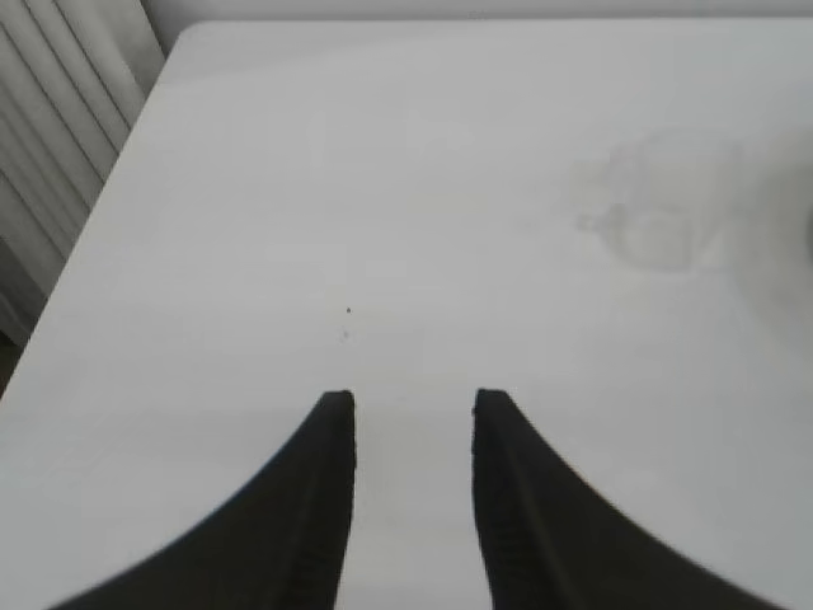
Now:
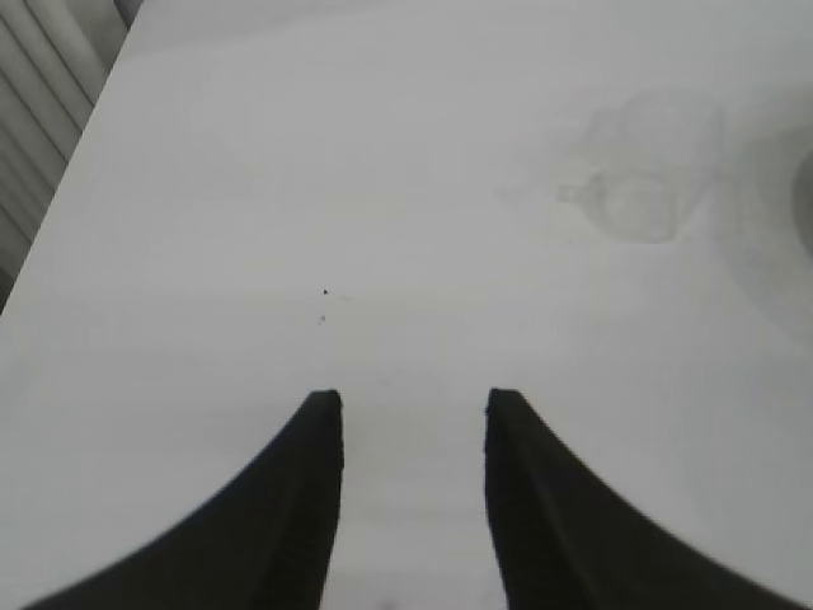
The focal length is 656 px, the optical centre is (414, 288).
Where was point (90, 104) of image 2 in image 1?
[128, 128]
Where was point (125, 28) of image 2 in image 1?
[163, 56]
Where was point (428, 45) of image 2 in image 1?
[452, 78]
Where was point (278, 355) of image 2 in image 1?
[301, 370]
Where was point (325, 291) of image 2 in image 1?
[349, 310]
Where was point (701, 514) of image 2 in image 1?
[714, 540]
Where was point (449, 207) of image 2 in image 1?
[469, 234]
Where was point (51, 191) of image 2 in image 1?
[86, 209]
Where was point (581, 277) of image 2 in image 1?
[597, 305]
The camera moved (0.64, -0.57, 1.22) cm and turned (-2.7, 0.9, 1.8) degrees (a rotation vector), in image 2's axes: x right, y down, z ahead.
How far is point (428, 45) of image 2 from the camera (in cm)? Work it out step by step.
In image 1: (452, 78)
Lens distortion: small
Without the rotation = (452, 78) rotated by (2.7, -0.9, -1.8) degrees = (435, 43)
Shift in x = 435 - 428 = 7 px, too small to triangulate
Depth: about 57.1 cm
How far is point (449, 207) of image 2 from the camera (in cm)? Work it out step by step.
In image 1: (469, 234)
Lens distortion: small
Without the rotation = (469, 234) rotated by (2.7, -0.9, -1.8) degrees = (457, 201)
Shift in x = 457 - 449 = 8 px, too small to triangulate
Depth: about 46.5 cm
